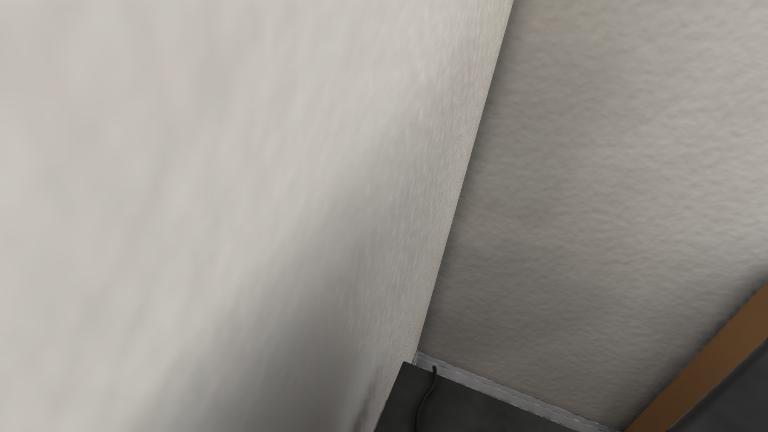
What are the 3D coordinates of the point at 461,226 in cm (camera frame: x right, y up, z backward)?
(19.0, -2.6, -119.3)

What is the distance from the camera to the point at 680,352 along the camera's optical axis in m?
1.18

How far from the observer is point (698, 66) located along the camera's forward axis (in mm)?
809

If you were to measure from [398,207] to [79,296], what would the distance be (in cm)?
35.6

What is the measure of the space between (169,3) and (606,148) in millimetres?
969

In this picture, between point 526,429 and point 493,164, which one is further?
point 493,164

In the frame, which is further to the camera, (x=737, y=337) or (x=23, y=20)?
(x=737, y=337)

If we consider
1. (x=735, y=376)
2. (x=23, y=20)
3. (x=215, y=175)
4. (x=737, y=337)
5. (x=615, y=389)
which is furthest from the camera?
(x=615, y=389)

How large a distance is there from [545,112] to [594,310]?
539mm

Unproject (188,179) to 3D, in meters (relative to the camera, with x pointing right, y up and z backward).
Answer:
(-0.056, 0.010, -0.139)

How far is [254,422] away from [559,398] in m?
1.38

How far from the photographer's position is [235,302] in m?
0.19

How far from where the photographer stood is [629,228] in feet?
3.38

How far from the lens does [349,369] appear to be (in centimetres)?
49.4

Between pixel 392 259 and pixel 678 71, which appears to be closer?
pixel 392 259

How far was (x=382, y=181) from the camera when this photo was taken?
14.31 inches

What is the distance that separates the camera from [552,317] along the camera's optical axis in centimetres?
126.0

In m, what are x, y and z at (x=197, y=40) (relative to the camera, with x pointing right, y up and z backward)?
(-0.047, 0.044, -0.123)

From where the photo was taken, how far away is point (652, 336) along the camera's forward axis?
1.18m

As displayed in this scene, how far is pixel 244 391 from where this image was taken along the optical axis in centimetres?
23.5

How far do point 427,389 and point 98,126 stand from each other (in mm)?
674

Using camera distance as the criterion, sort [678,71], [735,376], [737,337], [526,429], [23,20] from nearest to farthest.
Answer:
[23,20]
[735,376]
[526,429]
[678,71]
[737,337]

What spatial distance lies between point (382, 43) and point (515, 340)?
1.24m
